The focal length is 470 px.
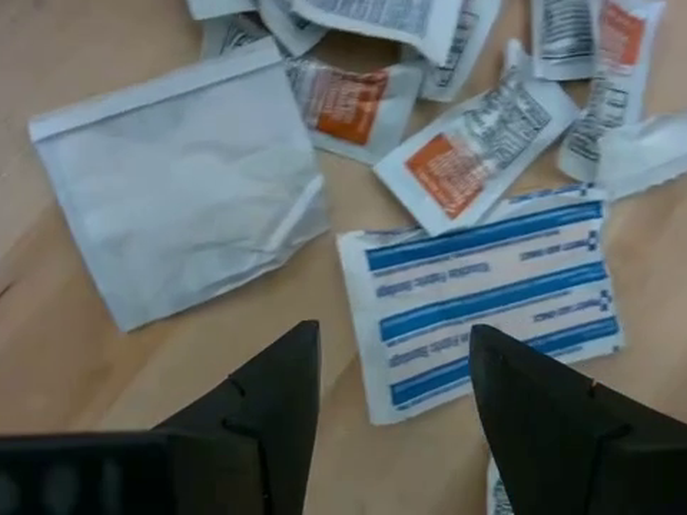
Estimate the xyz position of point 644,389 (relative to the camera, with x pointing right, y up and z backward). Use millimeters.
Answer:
(115, -50, -171)

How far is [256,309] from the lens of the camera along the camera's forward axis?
5.47 inches

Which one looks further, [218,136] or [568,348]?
[568,348]

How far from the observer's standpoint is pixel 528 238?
0.155 meters

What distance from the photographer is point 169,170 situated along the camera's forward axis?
127mm

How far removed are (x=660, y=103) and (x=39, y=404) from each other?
22.7 centimetres

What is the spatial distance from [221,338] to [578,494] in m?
0.102

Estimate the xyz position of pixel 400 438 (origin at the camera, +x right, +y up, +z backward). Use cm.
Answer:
(1.9, -6.0, -15.2)

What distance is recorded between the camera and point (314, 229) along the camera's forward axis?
0.460 ft

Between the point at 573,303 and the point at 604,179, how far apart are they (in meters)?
0.045

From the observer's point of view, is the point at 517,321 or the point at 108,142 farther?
the point at 517,321

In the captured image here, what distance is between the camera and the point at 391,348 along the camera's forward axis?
14.6cm

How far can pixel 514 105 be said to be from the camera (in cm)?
15.1

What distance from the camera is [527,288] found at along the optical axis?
15.6cm

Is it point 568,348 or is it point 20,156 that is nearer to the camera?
point 20,156

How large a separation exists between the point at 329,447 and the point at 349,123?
0.101 m

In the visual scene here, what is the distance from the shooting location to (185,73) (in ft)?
0.406

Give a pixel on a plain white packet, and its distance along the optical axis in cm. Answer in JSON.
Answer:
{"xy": [182, 179], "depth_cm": 12.7}
